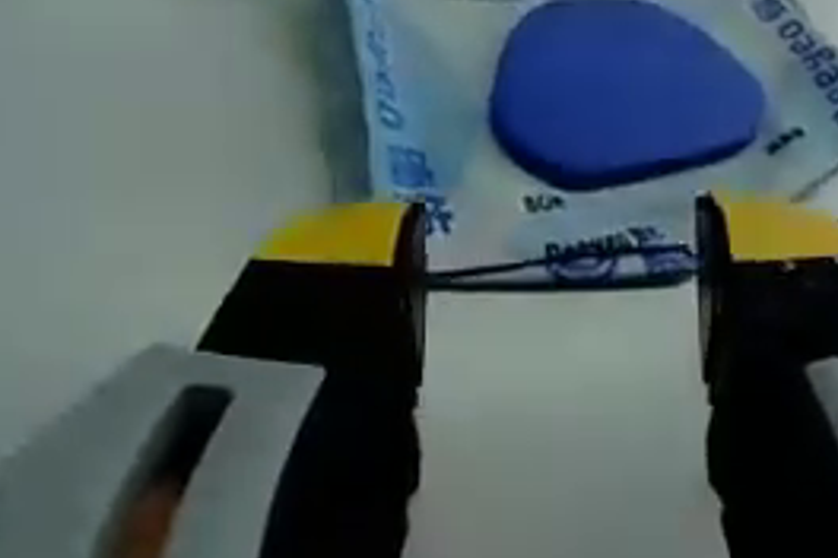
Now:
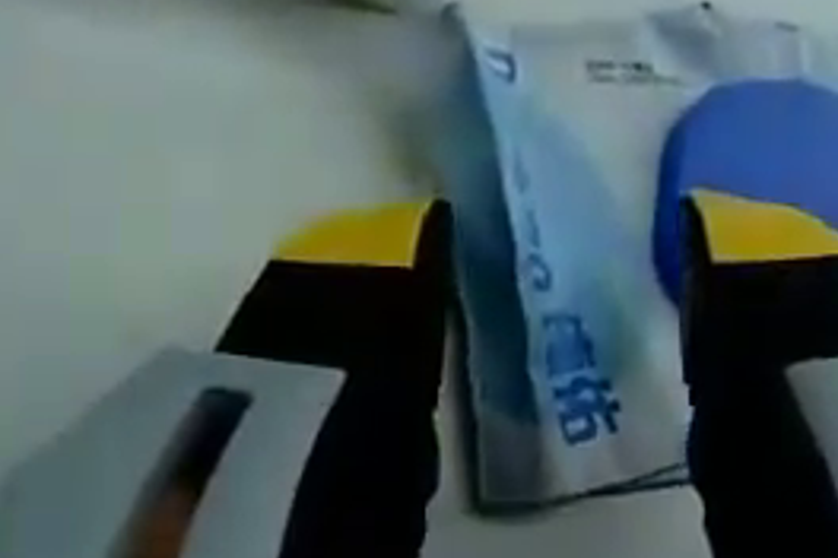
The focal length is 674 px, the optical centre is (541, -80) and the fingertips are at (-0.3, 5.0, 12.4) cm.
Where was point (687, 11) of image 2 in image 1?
out of view
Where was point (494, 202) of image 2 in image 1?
[350, 68]
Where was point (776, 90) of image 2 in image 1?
[607, 5]
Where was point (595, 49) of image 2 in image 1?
out of view
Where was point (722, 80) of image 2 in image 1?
out of view
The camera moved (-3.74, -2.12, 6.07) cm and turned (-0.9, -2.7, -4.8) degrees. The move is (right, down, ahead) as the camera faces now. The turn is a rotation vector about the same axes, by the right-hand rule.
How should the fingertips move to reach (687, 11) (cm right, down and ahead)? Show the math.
Same point in image 1: out of view, so can't triangulate
Depth ≈ 20.2 cm
Right of the camera = (x - centre x) * depth / focal length = (687 - 541) * 20.2 / 674 = 4.4 cm
Down from the camera = (y - centre y) * depth / focal length = (11 - (-80)) * 20.2 / 674 = 2.7 cm
From the fingertips = (right, down, depth) - fingertips = (4.4, 2.7, 20.2) - (-0.3, 5.0, 12.4) = (4.7, -2.3, 7.8) cm
If I closed now, would that point be between the fingertips? no
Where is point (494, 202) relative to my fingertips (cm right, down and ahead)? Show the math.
Same point in image 1: (350, 68)
Lens distortion: large, but it mostly cancels out here
Corrected for the turn = (350, 68) rotated by (0.9, 2.7, 4.8) degrees = (373, 40)
Disparity in y = 40 - 202 = -162 px
Pixels from centre = 40 - (-80) = 120 px
Depth = (focal length * move down - pixels from centre * move ahead) / disparity = (674 * (-2.12) - 120 * 6.07) / (-162) = (-1428.88 - 728.4) / (-162) = -2157.28 / (-162) = 13.3 cm
Right of the camera ≈ -1.0 cm
Down from the camera ≈ 6.0 cm
From the fingertips = (right, down, depth) - fingertips = (-1.0, 6.0, 13.3) - (-0.3, 5.0, 12.4) = (-0.7, 1.0, 0.9) cm
If I closed now, would that point be between the fingertips? maybe
